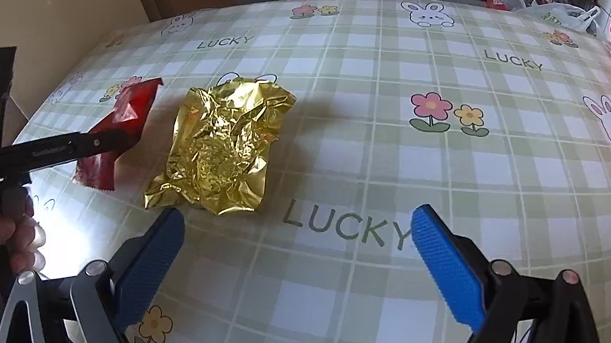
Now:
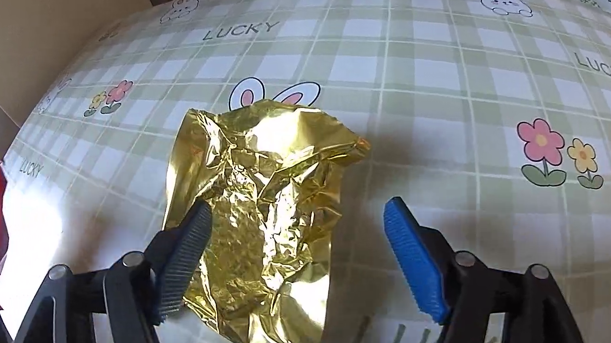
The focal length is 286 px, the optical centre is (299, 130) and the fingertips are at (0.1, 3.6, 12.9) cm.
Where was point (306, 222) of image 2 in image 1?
[257, 140]
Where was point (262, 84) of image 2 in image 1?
[239, 76]
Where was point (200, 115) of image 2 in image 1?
[198, 90]
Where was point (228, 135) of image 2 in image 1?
[215, 100]
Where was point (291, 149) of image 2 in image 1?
[251, 102]
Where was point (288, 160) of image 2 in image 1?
[249, 108]
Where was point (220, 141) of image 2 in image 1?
[210, 104]
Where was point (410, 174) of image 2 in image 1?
[327, 123]
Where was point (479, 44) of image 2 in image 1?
[397, 47]
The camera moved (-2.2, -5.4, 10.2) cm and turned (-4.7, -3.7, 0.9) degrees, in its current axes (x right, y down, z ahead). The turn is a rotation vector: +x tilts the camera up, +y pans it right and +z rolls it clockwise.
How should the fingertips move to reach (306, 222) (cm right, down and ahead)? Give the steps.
Match in image 1: (257, 140)
Lens distortion: small
Without the rotation = (257, 140) rotated by (4.7, 3.7, -0.9) degrees = (276, 117)
Disparity in y = 117 - 222 = -105 px
Pixels from centre = 117 - 130 = -13 px
Depth = (focal length * move down - pixels from centre * move ahead) / disparity = (286 * (-5.4) - (-13) * 10.2) / (-105) = (-1544.4 - (-132.6)) / (-105) = -1411.8 / (-105) = 13.4 cm
Right of the camera ≈ 0.4 cm
Down from the camera ≈ 4.5 cm
From the fingertips = (right, down, depth) - fingertips = (0.4, 4.5, 13.4) - (0.1, 3.6, 12.9) = (0.3, 0.9, 0.5) cm
If I closed now, would that point be between the fingertips? yes
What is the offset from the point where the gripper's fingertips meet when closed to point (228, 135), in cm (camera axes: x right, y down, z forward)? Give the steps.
Match in image 1: (215, 100)
Lens distortion: small
Without the rotation = (215, 100) rotated by (4.7, 3.7, -0.9) degrees = (233, 78)
Disparity in y = 78 - 135 = -57 px
Pixels from centre = 78 - 130 = -52 px
Depth = (focal length * move down - pixels from centre * move ahead) / disparity = (286 * (-5.4) - (-52) * 10.2) / (-57) = (-1544.4 - (-530.4)) / (-57) = -1014 / (-57) = 17.8 cm
Right of the camera = (x - centre x) * depth / focal length = (228 - 299) * 17.8 / 286 = -4.4 cm
Down from the camera = (y - centre y) * depth / focal length = (135 - 130) * 17.8 / 286 = 0.3 cm
From the fingertips = (right, down, depth) - fingertips = (-4.4, 0.3, 17.8) - (0.1, 3.6, 12.9) = (-4.5, -3.3, 4.9) cm
If I closed now, would that point be between the fingertips? no
